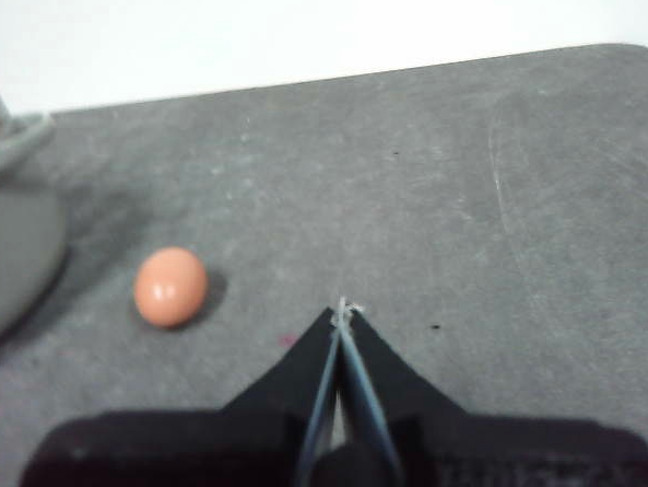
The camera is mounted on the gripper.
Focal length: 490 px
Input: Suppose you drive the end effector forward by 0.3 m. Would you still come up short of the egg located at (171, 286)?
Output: no
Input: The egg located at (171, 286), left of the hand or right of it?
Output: left
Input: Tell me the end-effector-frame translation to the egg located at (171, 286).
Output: left by 0.107 m / down by 0.074 m / forward by 0.155 m
